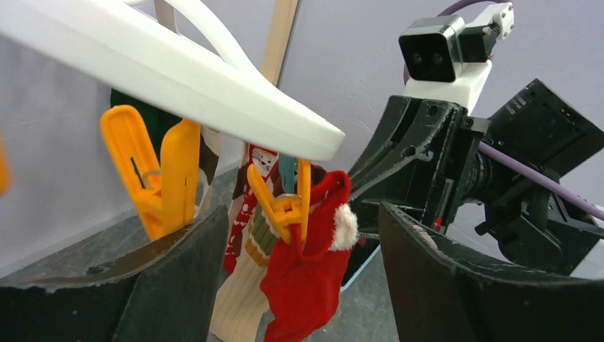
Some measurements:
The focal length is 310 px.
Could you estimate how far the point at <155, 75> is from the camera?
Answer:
0.086 m
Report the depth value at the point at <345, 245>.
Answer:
0.174 m
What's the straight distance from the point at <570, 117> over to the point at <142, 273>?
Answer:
0.298 m
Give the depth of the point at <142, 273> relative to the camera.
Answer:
0.072 m
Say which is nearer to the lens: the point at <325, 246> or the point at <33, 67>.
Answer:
the point at <325, 246>
